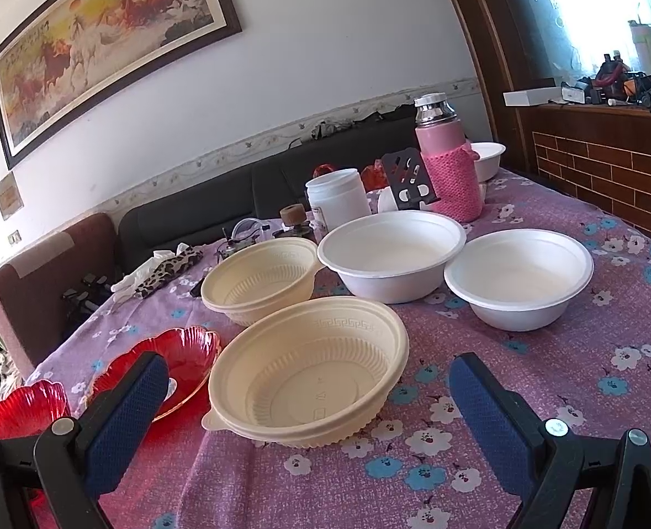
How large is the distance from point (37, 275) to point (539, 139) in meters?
2.206

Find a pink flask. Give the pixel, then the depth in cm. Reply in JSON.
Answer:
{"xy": [446, 172], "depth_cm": 43.1}

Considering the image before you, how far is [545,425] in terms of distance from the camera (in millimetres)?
67

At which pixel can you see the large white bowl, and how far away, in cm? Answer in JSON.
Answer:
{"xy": [391, 253], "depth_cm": 40.0}

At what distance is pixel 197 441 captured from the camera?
23.5cm

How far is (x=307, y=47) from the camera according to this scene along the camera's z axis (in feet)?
4.983

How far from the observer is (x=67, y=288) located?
1.260m

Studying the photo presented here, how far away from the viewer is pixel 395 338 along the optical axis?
0.226 metres

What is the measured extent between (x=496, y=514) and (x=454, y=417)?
0.259ft

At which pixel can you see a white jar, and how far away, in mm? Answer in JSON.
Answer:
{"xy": [336, 200], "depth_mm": 473}

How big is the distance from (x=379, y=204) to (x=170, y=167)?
1.554 m

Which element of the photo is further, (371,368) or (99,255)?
(99,255)

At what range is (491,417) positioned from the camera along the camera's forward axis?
0.262ft

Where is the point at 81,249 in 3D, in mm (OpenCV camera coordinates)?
(-1271, -68, 1439)

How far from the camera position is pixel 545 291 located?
26.1cm

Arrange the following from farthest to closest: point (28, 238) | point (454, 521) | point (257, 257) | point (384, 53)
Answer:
point (28, 238), point (384, 53), point (257, 257), point (454, 521)

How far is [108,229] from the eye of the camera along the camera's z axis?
172.8 centimetres

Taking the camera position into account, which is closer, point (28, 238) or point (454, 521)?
point (454, 521)

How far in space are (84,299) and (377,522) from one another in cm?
155.7

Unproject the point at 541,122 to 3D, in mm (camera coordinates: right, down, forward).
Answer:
(845, -539, 1035)
